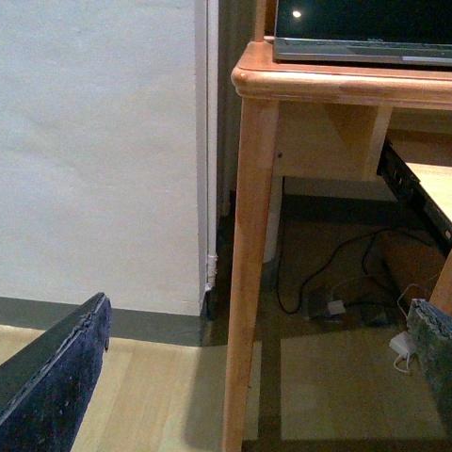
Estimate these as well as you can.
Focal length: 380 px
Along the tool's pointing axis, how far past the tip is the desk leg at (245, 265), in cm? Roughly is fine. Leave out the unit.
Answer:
32
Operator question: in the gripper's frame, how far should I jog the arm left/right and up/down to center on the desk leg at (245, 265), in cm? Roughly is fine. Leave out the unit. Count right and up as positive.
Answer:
(2, -21)
